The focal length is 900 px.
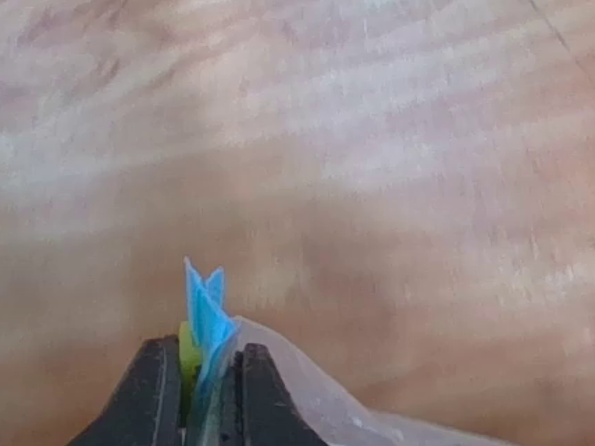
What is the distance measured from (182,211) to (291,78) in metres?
0.044

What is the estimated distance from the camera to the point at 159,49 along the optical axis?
0.214 m

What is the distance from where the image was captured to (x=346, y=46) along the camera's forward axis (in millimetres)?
219

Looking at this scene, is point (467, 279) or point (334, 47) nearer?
point (334, 47)

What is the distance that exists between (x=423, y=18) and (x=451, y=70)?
1.5 centimetres

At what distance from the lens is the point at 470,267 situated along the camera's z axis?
0.811 ft

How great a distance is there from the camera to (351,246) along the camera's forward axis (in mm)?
241

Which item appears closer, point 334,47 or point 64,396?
point 334,47

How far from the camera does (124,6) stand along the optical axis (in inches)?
8.21

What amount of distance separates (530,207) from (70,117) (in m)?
0.121

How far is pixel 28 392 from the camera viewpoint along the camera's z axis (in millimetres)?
249

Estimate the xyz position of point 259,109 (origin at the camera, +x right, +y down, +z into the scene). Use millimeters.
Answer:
(-10, -28, 223)

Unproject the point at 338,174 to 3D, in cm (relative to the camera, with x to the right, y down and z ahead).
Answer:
(1.0, -1.2, 23.2)

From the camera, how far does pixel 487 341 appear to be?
258mm

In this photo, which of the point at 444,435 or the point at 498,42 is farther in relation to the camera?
the point at 444,435

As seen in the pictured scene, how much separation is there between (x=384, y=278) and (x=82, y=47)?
0.327ft

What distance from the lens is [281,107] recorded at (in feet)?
0.732

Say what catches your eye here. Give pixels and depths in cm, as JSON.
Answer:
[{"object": "blue zip strip", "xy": [205, 302], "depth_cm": 13.9}]
